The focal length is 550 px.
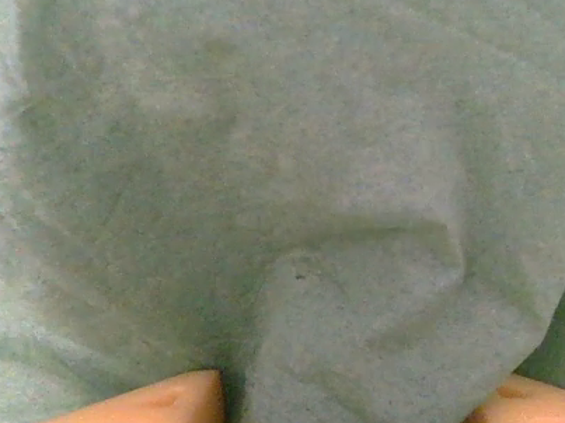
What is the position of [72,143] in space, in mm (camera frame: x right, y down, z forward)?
(-26, -9, 70)

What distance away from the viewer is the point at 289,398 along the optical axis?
0.228 feet

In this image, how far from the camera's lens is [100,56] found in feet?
0.221

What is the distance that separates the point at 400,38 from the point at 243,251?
0.111 ft

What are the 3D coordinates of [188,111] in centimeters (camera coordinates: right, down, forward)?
(-1.1, -1.2, 6.8)

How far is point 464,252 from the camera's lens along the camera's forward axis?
2.69 inches

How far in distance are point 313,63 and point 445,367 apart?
0.041m

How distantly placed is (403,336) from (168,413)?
0.033 metres

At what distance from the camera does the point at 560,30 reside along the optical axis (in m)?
0.064

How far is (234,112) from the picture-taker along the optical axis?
6.8cm

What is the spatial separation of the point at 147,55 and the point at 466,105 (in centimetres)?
3.9

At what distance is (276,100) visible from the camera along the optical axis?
6.7 cm

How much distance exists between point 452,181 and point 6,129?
57 mm

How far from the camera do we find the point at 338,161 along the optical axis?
6.8 cm

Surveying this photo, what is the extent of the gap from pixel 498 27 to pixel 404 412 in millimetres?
49

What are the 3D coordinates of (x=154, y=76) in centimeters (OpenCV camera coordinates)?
(-1.5, -1.6, 6.7)

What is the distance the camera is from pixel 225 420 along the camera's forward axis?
0.090 meters

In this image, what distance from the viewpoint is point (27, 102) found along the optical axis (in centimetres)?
7.1
